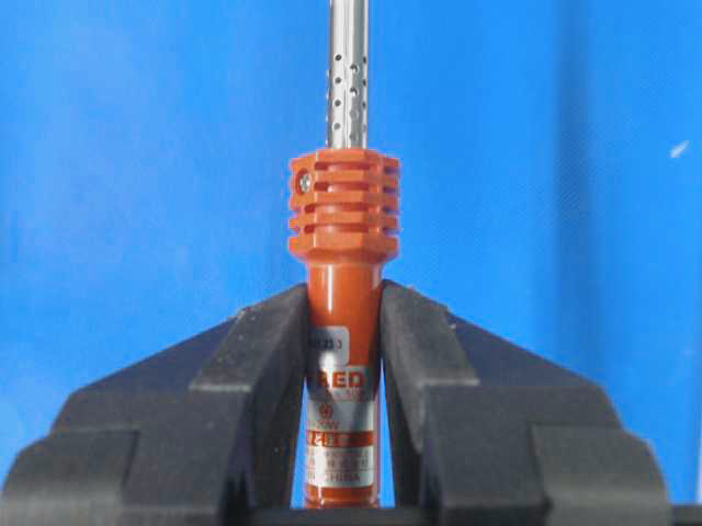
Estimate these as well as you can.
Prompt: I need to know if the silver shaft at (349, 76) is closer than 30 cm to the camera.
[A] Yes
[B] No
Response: [A] Yes

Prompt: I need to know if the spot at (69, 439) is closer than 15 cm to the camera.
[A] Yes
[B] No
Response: [A] Yes

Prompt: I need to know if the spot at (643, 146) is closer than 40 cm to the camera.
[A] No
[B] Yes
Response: [B] Yes

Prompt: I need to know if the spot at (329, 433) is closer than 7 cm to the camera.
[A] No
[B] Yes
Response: [A] No

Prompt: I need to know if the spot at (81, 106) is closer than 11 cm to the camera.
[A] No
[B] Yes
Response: [A] No

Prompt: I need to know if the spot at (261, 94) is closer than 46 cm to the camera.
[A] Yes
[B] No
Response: [A] Yes

